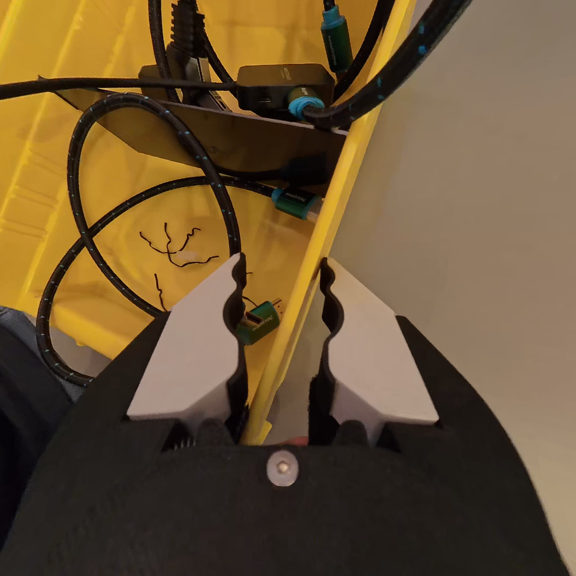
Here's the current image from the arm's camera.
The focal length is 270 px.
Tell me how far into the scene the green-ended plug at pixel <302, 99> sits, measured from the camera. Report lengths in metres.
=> ~0.134 metres
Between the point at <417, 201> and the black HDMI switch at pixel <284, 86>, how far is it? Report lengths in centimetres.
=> ~11.0 centimetres
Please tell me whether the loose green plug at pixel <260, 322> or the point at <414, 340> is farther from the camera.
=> The loose green plug at pixel <260, 322>
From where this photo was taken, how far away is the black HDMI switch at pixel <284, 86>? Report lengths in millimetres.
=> ~143 millimetres
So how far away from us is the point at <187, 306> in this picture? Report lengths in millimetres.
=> ~95 millimetres
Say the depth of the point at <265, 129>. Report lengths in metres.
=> ~0.130 metres
